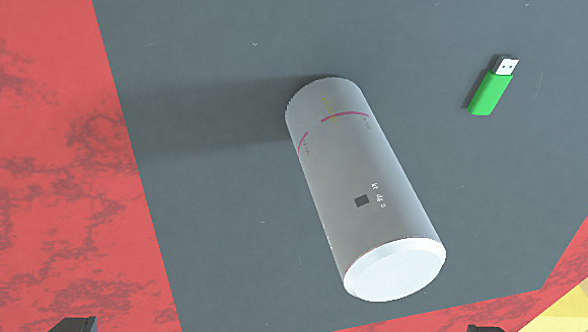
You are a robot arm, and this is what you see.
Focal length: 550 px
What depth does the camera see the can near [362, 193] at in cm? Approx. 29 cm.
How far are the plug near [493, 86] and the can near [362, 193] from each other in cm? Approx. 16 cm.
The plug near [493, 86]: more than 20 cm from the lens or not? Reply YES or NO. YES.
